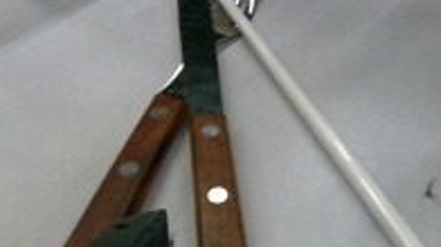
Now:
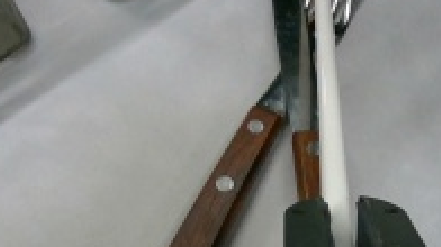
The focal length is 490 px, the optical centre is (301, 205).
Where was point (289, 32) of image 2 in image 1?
[192, 24]
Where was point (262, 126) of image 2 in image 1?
[166, 113]
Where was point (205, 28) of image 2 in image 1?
[117, 20]
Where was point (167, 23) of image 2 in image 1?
[77, 15]
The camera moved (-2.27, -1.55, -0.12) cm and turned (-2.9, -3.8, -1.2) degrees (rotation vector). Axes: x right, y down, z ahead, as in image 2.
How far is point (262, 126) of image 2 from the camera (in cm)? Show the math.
In image 1: (166, 113)
Lens distortion: small
Without the rotation = (166, 113) rotated by (2.9, 3.8, 1.2) degrees = (201, 86)
Shift in x = 201 - 262 = -61 px
Pixels from centre = 201 - 301 = -100 px
Depth = (focal length * move right - pixels from centre * move ahead) / shift = (490 * (-2.27) - (-100) * (-0.12)) / (-61) = (-1112.3 - 12) / (-61) = -1124.3 / (-61) = 18.4 cm
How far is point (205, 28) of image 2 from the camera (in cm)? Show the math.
In image 1: (117, 20)
Lens distortion: small
Without the rotation = (117, 20) rotated by (2.9, 3.8, 1.2) degrees = (154, -8)
Shift in x = 154 - 205 = -51 px
Pixels from centre = 154 - 301 = -147 px
Depth = (focal length * move right - pixels from centre * move ahead) / shift = (490 * (-2.27) - (-147) * (-0.12)) / (-51) = (-1112.3 - 17.64) / (-51) = -1129.94 / (-51) = 22.2 cm
